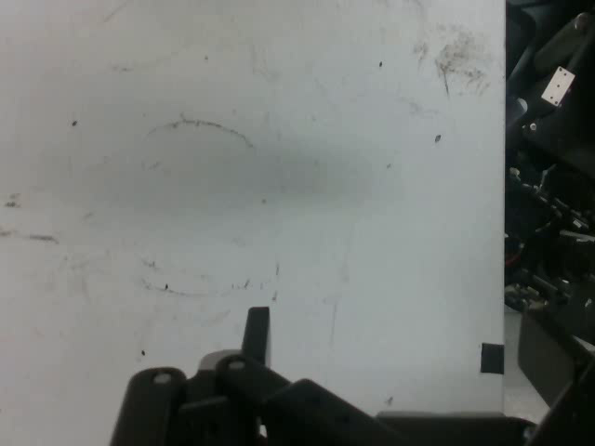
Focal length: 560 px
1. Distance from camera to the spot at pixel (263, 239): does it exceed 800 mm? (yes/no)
No.
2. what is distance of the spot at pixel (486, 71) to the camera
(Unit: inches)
14.4 in.
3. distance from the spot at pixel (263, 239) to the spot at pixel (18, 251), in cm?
15.4 cm.
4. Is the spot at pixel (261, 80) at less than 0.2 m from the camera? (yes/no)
No.
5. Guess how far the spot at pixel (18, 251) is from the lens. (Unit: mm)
356 mm.
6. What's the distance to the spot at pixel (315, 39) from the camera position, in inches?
14.4 in.
